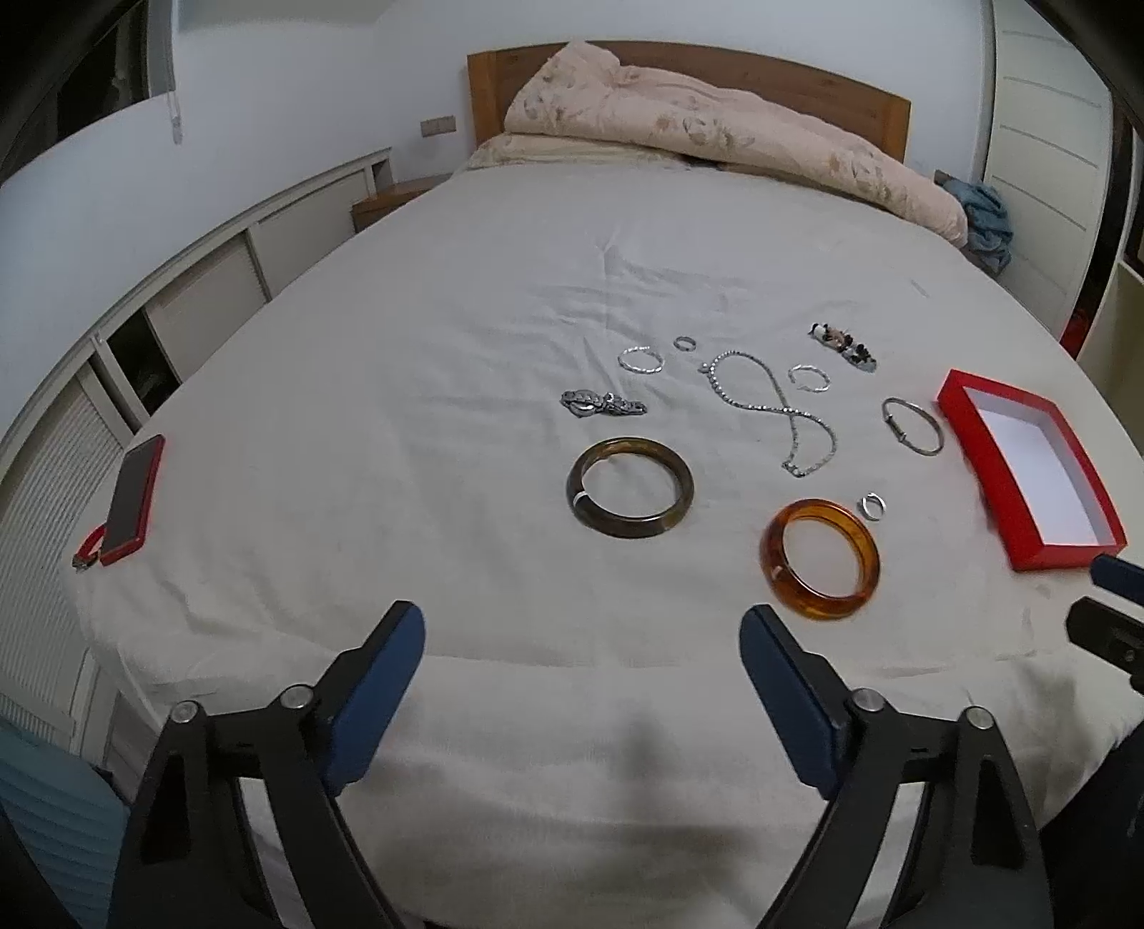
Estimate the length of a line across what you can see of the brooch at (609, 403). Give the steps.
True size ≈ 5.8 cm
Edges: (561, 403), (641, 403)
Size in the image = 641 − 561 = 80 px
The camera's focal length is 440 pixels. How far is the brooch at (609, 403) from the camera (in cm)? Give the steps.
Depth = focal length × true size ÷ size in the image = 440 × 5.8 ÷ 80 = 31.9 cm
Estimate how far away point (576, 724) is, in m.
0.174
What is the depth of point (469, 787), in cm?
15.5
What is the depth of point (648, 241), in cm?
54.6
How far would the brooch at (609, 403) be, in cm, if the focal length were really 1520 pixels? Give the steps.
Depth = focal length × true size ÷ size in the image = 1520 × 5.8 ÷ 80 = 110.2 cm
